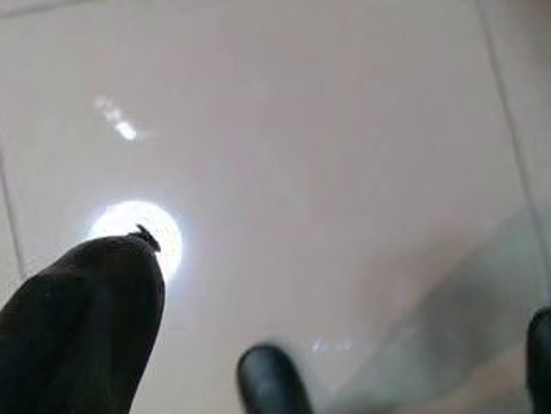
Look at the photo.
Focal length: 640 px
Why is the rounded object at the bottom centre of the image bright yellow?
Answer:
It is black, not yellow.
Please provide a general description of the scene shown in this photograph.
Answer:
The photograph shows a pale, glossy tiled surface with thin seams between the tiles and a bright, round reflection of light on the left. Dark, rounded shapes, which may be parts of the gripper, enter from the bottom and right edges. A soft grey shadow extends across the lower right.
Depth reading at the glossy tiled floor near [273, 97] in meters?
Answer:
~0.699m
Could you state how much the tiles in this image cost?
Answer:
The price of the tiles cannot be determined from the photograph.
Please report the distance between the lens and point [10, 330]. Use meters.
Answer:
~0.072m
